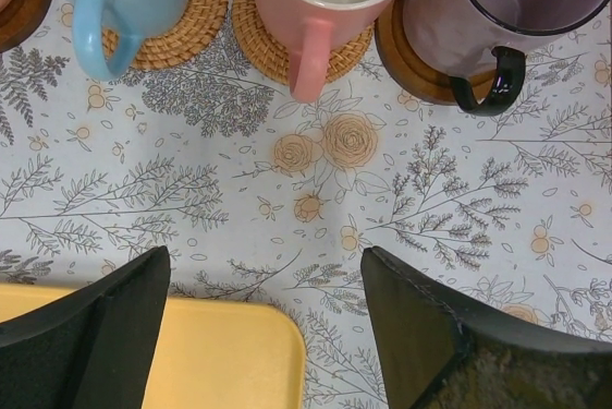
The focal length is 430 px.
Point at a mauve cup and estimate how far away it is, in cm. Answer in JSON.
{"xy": [521, 13], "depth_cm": 28.1}
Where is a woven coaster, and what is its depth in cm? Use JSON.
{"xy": [174, 47], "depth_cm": 29.0}
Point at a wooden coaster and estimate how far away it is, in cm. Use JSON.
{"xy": [267, 55], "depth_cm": 29.1}
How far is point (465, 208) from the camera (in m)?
0.30
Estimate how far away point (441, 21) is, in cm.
23.7
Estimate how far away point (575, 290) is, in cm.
30.5
